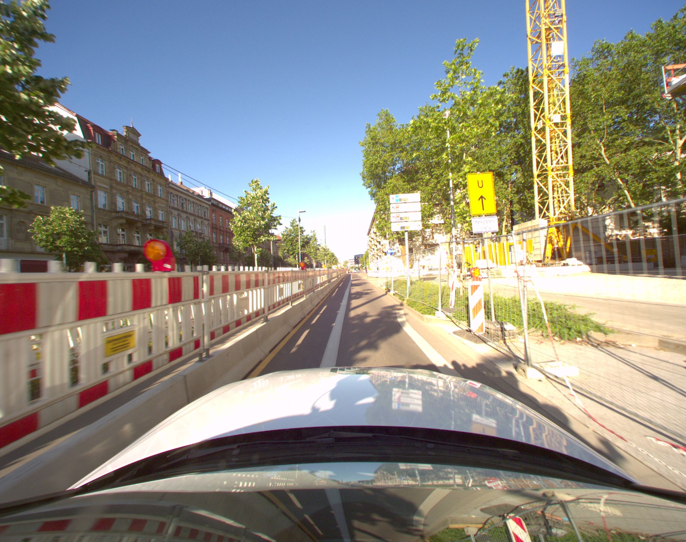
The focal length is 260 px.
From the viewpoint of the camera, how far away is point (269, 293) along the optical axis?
5605 mm

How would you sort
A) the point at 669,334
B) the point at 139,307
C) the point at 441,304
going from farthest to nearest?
1. the point at 441,304
2. the point at 669,334
3. the point at 139,307

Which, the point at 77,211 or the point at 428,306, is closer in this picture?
the point at 428,306

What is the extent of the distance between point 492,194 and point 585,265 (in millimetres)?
20518

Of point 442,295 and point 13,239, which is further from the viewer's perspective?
point 13,239

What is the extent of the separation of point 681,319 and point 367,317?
6.96 metres

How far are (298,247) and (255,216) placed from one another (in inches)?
402

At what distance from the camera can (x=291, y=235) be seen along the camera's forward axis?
74.7 ft

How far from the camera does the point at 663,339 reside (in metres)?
4.20

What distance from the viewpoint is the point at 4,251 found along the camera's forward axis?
70.7 feet

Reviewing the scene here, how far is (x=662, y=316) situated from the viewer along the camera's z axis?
18.6 ft

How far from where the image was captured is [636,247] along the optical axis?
21860 millimetres

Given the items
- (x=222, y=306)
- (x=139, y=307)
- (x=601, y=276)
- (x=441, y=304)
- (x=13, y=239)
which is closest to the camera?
(x=139, y=307)

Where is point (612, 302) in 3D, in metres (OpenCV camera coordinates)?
(8.16, 1.01, 7.91)

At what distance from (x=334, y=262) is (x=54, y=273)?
4543cm

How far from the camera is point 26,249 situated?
23.1 m

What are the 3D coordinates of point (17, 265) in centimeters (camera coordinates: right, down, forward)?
(-2907, -37, 2258)

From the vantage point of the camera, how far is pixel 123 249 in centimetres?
3151

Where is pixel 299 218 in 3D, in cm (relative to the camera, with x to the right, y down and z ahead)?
(-391, -412, 2102)

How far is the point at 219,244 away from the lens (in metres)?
56.3

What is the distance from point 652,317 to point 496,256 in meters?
19.6

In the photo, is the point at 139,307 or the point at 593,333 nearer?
the point at 139,307

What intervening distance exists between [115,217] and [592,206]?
6315 centimetres
